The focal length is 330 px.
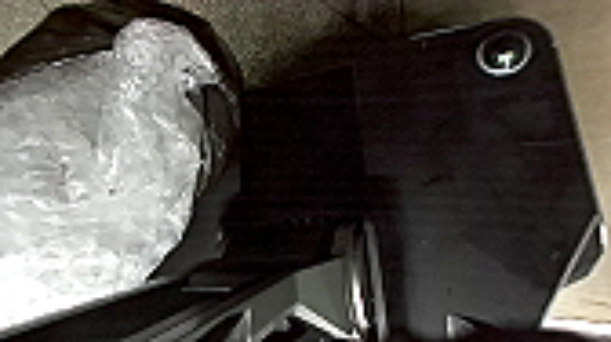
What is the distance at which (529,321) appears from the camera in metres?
0.347

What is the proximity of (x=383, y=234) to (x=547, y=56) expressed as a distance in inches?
10.61

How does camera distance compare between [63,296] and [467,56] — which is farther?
[467,56]

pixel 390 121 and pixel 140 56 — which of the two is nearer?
pixel 140 56

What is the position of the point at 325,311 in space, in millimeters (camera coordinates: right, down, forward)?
(18, 118, 276)

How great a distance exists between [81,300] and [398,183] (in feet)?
1.094

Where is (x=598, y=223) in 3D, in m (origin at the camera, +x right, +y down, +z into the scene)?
(0.303, 0.054, 0.339)

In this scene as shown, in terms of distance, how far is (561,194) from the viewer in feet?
1.141

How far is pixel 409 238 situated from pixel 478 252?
76 mm

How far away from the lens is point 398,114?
0.416 metres

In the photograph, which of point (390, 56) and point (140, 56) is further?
point (390, 56)

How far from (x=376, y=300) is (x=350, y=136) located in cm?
20.2

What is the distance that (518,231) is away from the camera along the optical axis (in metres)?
0.361

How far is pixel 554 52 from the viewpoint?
35.9cm

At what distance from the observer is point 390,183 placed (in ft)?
1.347

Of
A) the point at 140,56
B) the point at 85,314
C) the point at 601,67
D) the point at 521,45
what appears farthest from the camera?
the point at 601,67

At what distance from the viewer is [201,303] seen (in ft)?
0.639

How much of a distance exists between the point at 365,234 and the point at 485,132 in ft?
0.605

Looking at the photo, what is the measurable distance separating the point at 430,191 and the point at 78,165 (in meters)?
0.352

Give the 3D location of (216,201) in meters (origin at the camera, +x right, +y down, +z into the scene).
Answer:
(-0.136, 0.048, 0.508)

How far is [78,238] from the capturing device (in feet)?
0.715

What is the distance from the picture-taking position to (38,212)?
20.9 centimetres

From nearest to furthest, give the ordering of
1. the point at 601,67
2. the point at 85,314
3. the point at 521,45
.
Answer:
the point at 85,314, the point at 521,45, the point at 601,67
